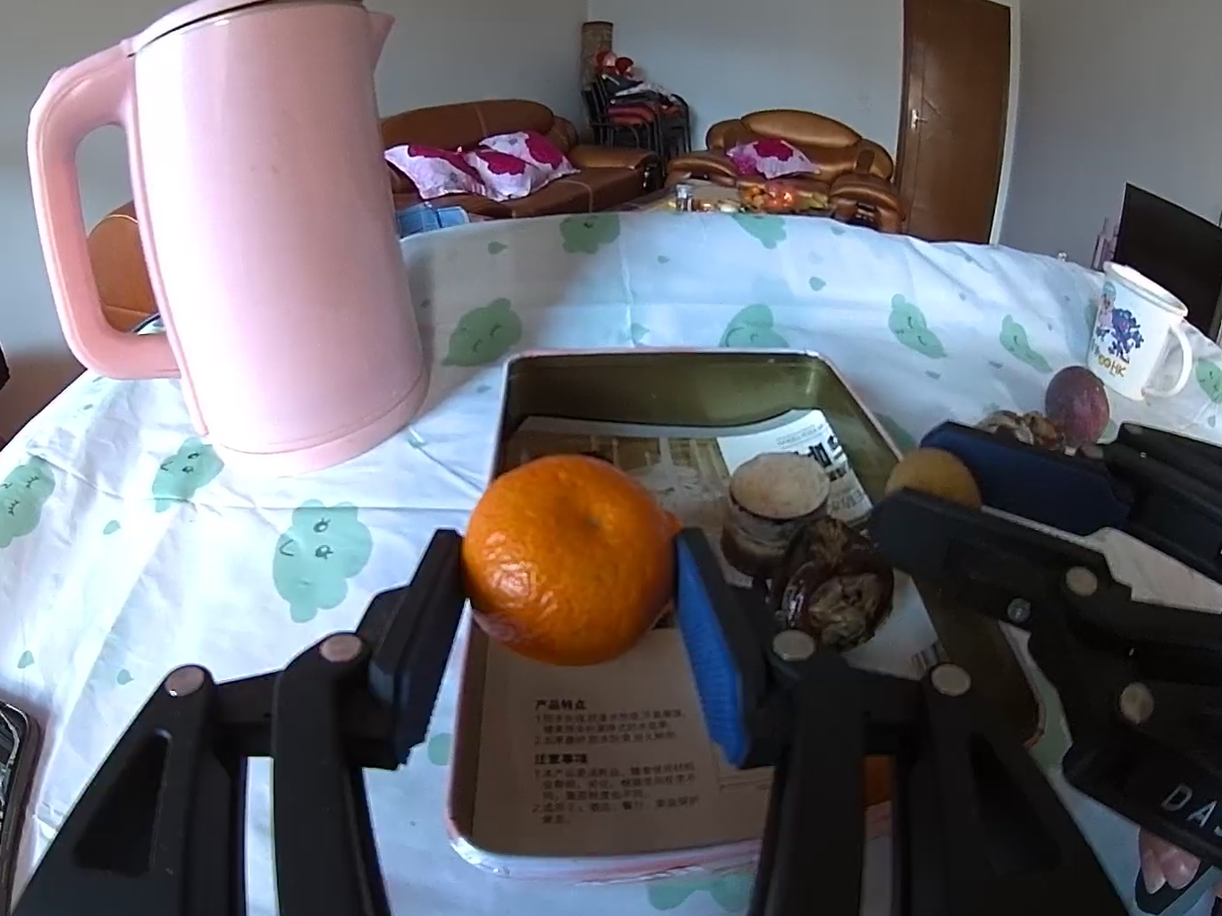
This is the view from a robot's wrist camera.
* **width across the large orange located at (566, 542):** 4.3 cm.
* **farther item, the large orange located at (566, 542) vs the pink kettle located at (243, 102):** The pink kettle.
